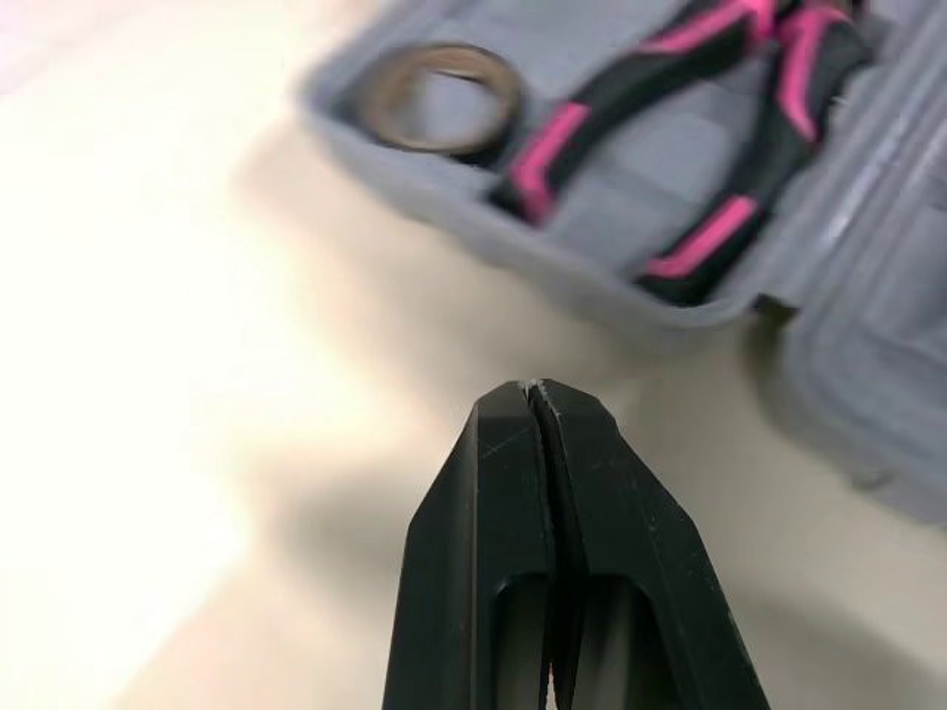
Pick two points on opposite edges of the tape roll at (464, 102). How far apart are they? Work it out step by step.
Physical size ≈ 4.3 cm
Edges: (366, 82), (519, 114)
Size in the image = √((519 - 366)² + (114 - 82)²) = 156 px
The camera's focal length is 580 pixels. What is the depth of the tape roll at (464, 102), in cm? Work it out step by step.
Distance = focal length · physical size / size in the image = 580 · 4.3 / 156 = 16.0 cm
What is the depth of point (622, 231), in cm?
13.2
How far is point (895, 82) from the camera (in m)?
0.142
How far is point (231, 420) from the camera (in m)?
0.128
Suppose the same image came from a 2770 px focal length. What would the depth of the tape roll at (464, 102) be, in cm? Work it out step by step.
Distance = focal length · physical size / size in the image = 2770 · 4.3 / 156 = 76.4 cm
